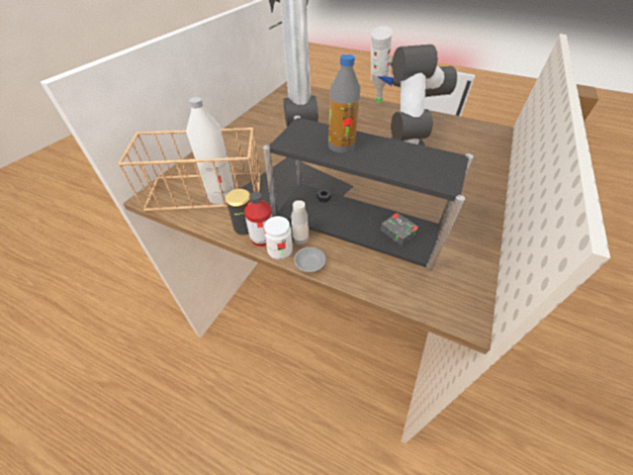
* **measured depth of the spot at (321, 266):** 80.5 cm
* **the spot at (378, 157) depth from viewpoint:** 74.3 cm
* **camera depth of the spot at (381, 193):** 103.4 cm
* **the spot at (292, 38) behind the spot at (425, 266) (depth):** 17.5 cm
* **estimated depth of the bowl at (310, 259):** 84.1 cm
* **the spot at (383, 127)-the bottle at (300, 223) closer to camera:** the bottle at (300, 223)
* **depth to the spot at (58, 102):** 75.2 cm
